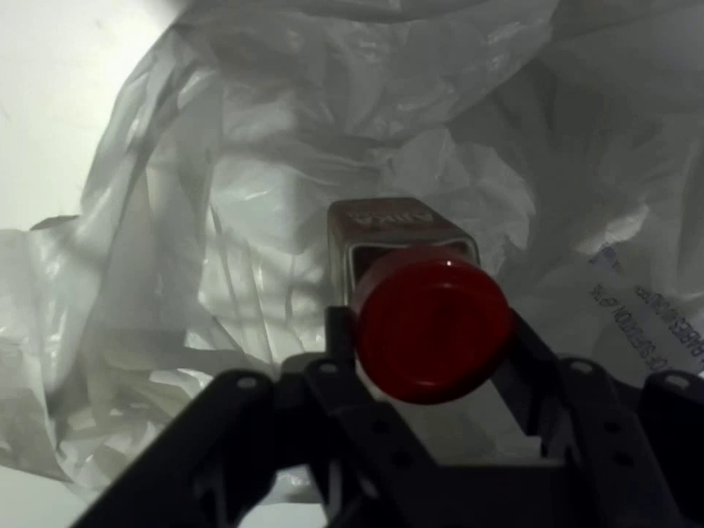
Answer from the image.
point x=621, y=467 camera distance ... 0.09m
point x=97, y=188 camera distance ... 0.25m
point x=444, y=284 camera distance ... 0.15m
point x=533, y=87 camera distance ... 0.27m
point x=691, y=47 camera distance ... 0.25m
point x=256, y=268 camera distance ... 0.27m
